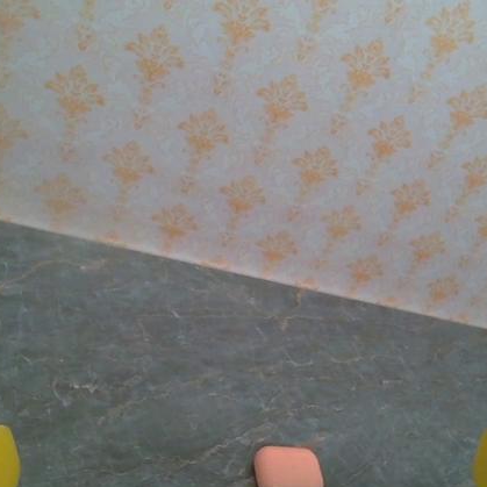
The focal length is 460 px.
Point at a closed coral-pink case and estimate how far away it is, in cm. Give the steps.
Position in the image: (288, 472)
Opposite edges: (253, 473), (322, 473)
Apparent size = 322 - 253 = 69 px
Real size ~ 6.1 cm
Depth = focal length * real size / apparent size = 460 * 6.1 / 69 = 40.7 cm
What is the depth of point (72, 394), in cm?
39.1
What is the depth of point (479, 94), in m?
0.528
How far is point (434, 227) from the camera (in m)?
0.640
